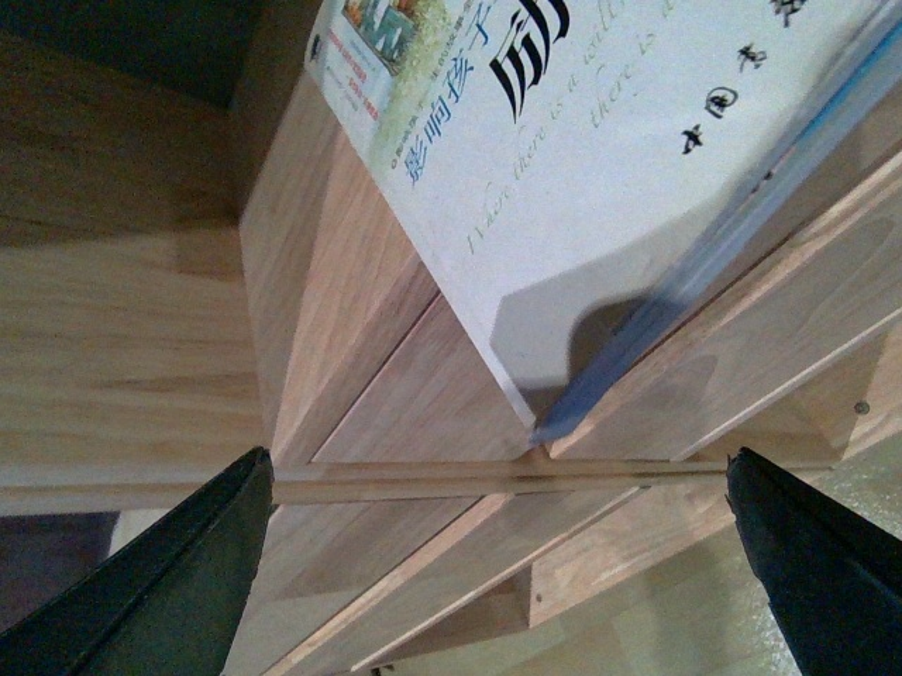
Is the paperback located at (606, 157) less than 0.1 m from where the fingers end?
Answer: Yep
